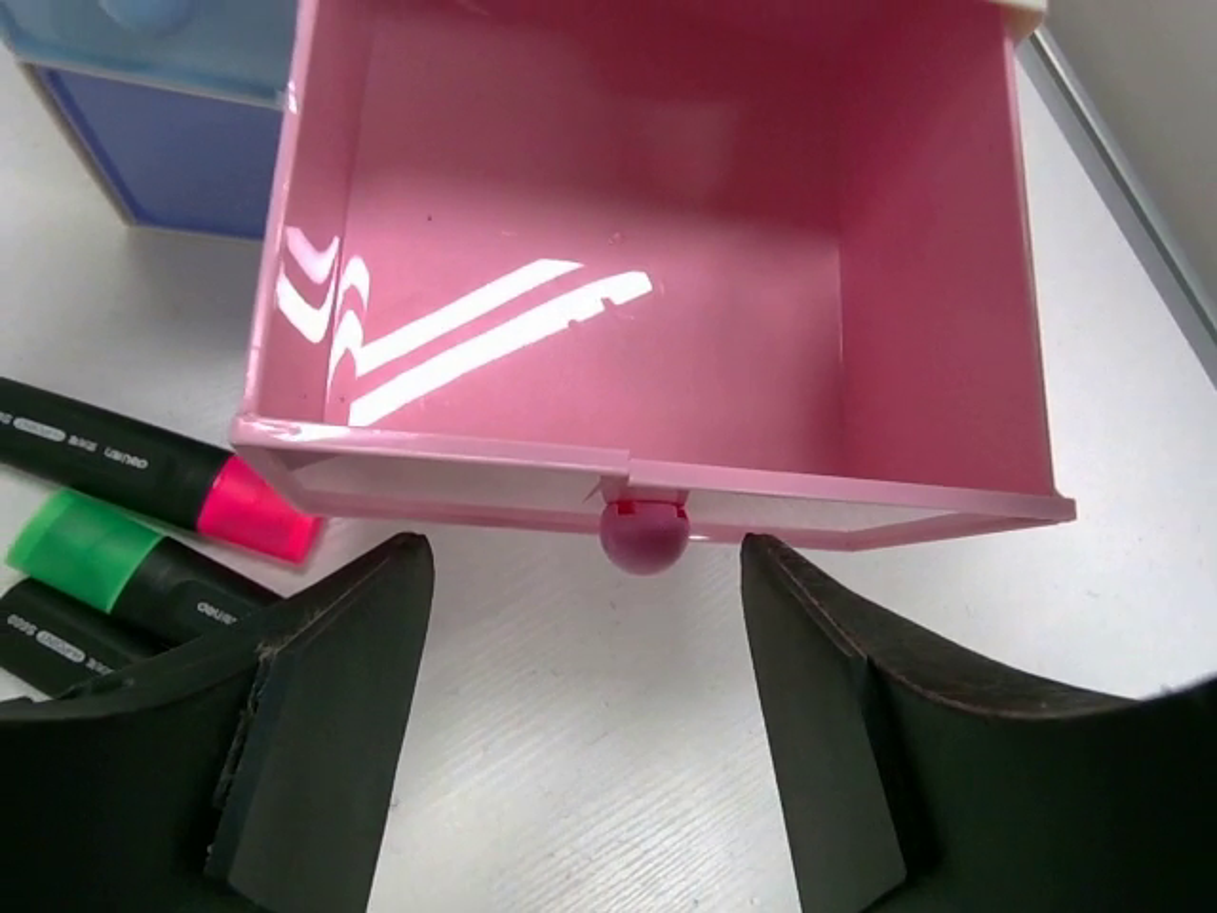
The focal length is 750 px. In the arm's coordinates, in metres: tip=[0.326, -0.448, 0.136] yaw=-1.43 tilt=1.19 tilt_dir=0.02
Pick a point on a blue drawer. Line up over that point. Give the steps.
Blue drawer: pixel (173, 160)
Spot straight below the gripper: (498, 604)
Offset right in the picture: about -0.106 m
Offset up in the picture: about 0.118 m
Picture right, in the arm's axes = (cos(yaw), sin(yaw)) = (cos(-1.43), sin(-1.43)) = (0.140, -0.990)
Picture up, in the arm's axes = (-sin(yaw), cos(yaw)) = (0.990, 0.140)
Move = offset right * picture right + offset up * picture up = -0.106 * (0.140, -0.990) + 0.118 * (0.990, 0.140) = (0.102, 0.121) m
New position = tip + move = (0.326, -0.448) + (0.102, 0.121) = (0.428, -0.327) m
Length of the move = sqrt(0.102^2 + 0.121^2) = 0.158 m
Already lined up (within 0.02 m)? 0.158 >= 0.02, so no
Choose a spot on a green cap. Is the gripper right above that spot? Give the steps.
Green cap: pixel (115, 567)
Spot straight below the gripper: (498, 604)
Offset right in the picture: about -0.115 m
Offset up in the picture: about 0.006 m
Picture right, in the arm's axes = (cos(yaw), sin(yaw)) = (cos(-1.43), sin(-1.43)) = (0.140, -0.990)
Picture up, in the arm's axes = (-sin(yaw), cos(yaw)) = (0.990, 0.140)
Move = offset right * picture right + offset up * picture up = -0.115 * (0.140, -0.990) + 0.006 * (0.990, 0.140) = (-0.010, 0.115) m
New position = tip + move = (0.326, -0.448) + (-0.010, 0.115) = (0.316, -0.333) m
Length of the move = sqrt((-0.010)^2 + 0.115^2) = 0.115 m
Lined up (within 0.02 m)? 0.115 >= 0.02, so no
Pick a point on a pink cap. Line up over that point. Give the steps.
Pink cap: pixel (255, 510)
Spot straight below the gripper: (498, 604)
Offset right in the picture: about -0.079 m
Offset up in the picture: about 0.025 m
Picture right, in the arm's axes = (cos(yaw), sin(yaw)) = (cos(-1.43), sin(-1.43)) = (0.140, -0.990)
Picture up, in the arm's axes = (-sin(yaw), cos(yaw)) = (0.990, 0.140)
Move = offset right * picture right + offset up * picture up = -0.079 * (0.140, -0.990) + 0.025 * (0.990, 0.140) = (0.014, 0.082) m
New position = tip + move = (0.326, -0.448) + (0.014, 0.082) = (0.340, -0.366) m
Length of the move = sqrt(0.014^2 + 0.082^2) = 0.083 m
Already lined up (within 0.02 m)? 0.083 >= 0.02, so no
